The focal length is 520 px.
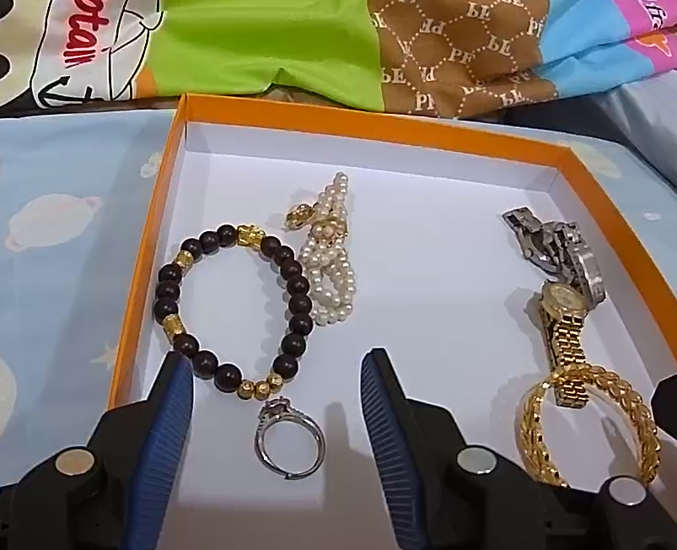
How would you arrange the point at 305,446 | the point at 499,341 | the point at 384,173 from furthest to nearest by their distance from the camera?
the point at 384,173
the point at 499,341
the point at 305,446

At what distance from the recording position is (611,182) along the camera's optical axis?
0.31 m

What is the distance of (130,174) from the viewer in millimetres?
210

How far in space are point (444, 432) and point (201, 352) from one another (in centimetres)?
8.9

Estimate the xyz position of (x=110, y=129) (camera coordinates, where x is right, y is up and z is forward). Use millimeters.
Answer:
(-110, 70, 227)

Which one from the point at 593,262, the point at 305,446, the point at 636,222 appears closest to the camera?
the point at 305,446

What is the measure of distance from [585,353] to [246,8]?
0.27 metres

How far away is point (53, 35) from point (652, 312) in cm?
34.5

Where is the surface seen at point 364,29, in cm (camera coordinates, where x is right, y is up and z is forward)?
(1.9, 15.1, 29.7)

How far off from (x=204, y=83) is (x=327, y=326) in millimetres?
177

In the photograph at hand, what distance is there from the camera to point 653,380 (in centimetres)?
19.2

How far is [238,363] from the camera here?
0.529 ft

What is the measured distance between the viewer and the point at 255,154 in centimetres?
23.6

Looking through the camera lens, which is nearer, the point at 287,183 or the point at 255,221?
the point at 255,221

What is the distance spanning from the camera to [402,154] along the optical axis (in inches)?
9.78

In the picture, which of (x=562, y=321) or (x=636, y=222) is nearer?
(x=562, y=321)

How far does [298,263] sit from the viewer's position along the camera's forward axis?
0.19 meters

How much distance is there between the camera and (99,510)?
69 millimetres

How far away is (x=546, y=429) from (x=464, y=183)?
0.14 metres

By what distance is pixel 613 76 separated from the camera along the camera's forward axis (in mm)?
361

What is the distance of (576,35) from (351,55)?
7.91 inches

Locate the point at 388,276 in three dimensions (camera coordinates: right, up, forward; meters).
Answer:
(0.020, -0.001, 0.205)
